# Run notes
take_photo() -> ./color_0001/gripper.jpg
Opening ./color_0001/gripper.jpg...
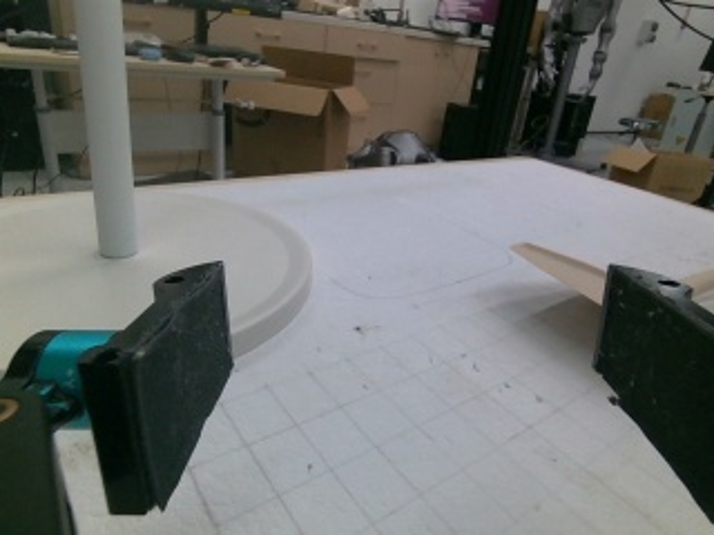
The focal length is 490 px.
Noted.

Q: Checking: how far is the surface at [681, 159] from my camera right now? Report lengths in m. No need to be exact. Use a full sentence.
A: The distance between the camera and the surface at [681, 159] comes out to 2.5 m.
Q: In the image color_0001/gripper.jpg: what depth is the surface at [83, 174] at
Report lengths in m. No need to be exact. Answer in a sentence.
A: The camera is separated from the surface at [83, 174] by 2.3 m.
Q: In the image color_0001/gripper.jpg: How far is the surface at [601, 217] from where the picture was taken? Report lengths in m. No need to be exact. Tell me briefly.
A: The depth of the surface at [601, 217] is 0.5 m.
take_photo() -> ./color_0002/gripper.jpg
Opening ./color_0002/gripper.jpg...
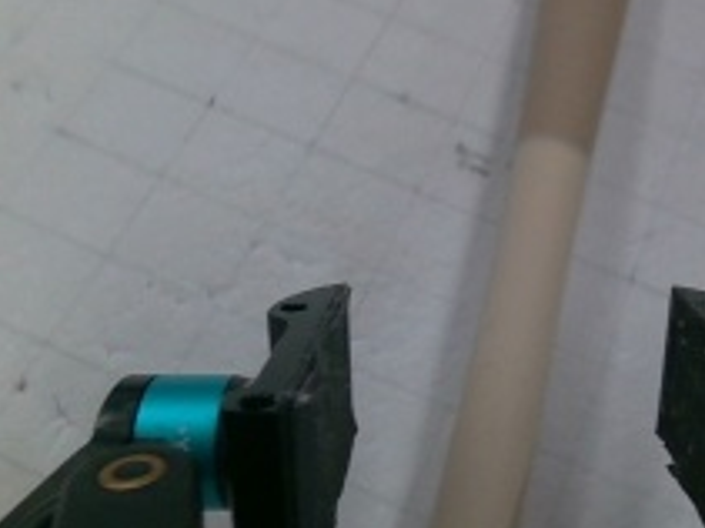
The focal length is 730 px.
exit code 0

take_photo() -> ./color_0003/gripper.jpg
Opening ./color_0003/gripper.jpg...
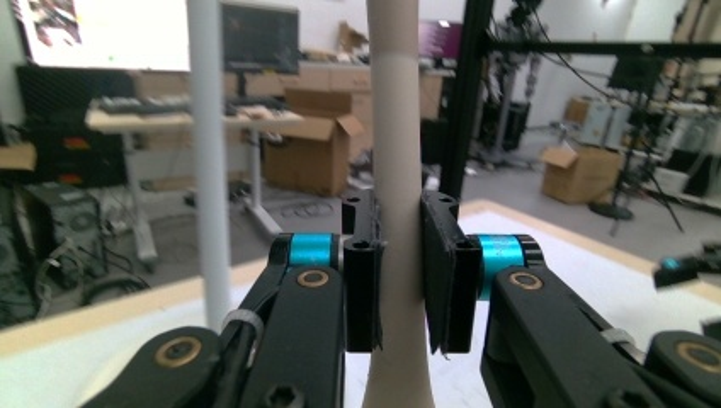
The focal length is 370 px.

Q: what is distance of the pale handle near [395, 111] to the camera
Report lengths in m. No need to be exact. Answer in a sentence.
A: Looking through the camera, the pale handle near [395, 111] is about 0.1 m away.
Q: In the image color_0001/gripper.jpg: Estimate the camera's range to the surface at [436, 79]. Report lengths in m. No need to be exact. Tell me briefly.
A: The surface at [436, 79] is at a depth of 3.3 m.
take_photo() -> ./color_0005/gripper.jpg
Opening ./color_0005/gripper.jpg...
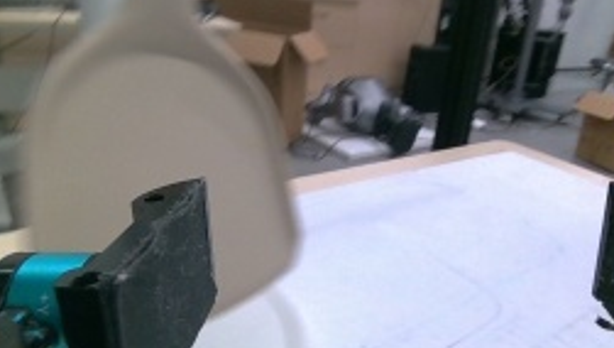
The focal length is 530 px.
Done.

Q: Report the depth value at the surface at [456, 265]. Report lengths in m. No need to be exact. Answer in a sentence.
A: The camera sees the surface at [456, 265] at a depth of 0.4 m.
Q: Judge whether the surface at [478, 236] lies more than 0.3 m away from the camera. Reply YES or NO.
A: YES
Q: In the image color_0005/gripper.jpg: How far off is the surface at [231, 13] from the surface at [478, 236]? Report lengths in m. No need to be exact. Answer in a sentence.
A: The surface at [478, 236] and the surface at [231, 13] are 2.3 m apart.
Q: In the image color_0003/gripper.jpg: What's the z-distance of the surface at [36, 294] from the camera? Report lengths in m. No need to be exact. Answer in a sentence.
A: The estimated depth of the surface at [36, 294] from the camera is 1.3 m.
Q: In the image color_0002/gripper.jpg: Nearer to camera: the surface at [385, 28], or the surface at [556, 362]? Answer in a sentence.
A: Comparing how far the surface at [385, 28] and the surface at [556, 362] are from the camera, the nearer is the surface at [556, 362].
